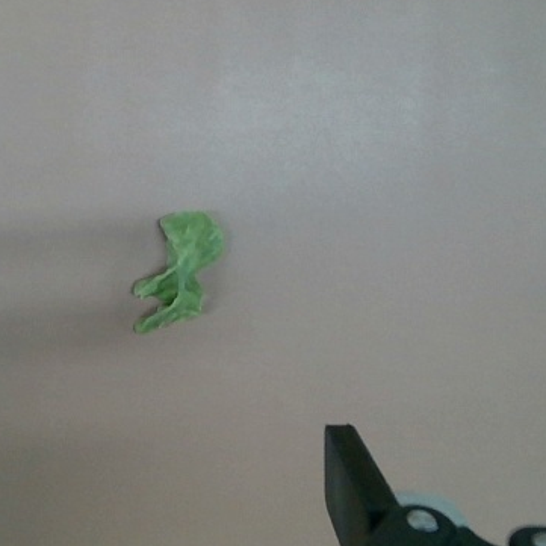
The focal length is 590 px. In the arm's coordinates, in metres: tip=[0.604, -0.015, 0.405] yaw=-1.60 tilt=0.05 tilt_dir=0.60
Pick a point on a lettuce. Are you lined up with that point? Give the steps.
Lettuce: pixel (182, 273)
Going straight down, the gripper lands at: (189, 251)
Gap right in the picture ≈ -0.007 m
Gap up in the picture ≈ -0.021 m
Picture right, in the arm's axes = (cos(yaw), sin(yaw)) = (cos(-1.60), sin(-1.60)) = (-0.029, -1.000)
Picture up, in the arm's axes = (-sin(yaw), cos(yaw)) = (1.000, -0.029)
Move = gap right * picture right + gap up * picture up = -0.007 * (-0.029, -1.000) + (-0.021) * (1.000, -0.029) = (-0.021, 0.008) m
Target = tip + move = (0.604, -0.015) + (-0.021, 0.008) = (0.583, -0.007) m
Length of the move = sqrt((-0.021)^2 + 0.008^2) = 0.022 m
Lined up (within 0.02 m)? 0.022 >= 0.02, so no
